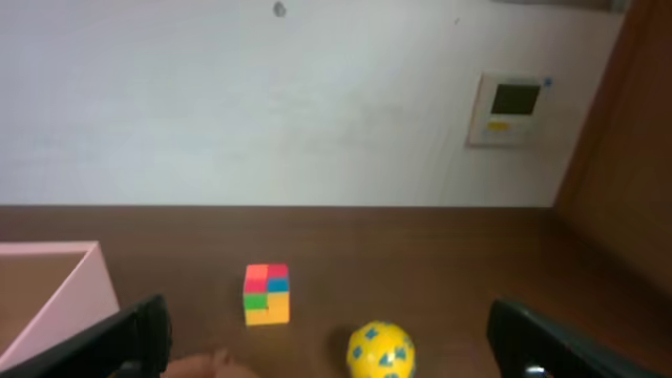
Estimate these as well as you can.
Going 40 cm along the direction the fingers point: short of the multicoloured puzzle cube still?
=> no
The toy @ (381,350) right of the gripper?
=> yes
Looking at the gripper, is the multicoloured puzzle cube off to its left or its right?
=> left
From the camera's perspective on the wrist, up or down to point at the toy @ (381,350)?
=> down
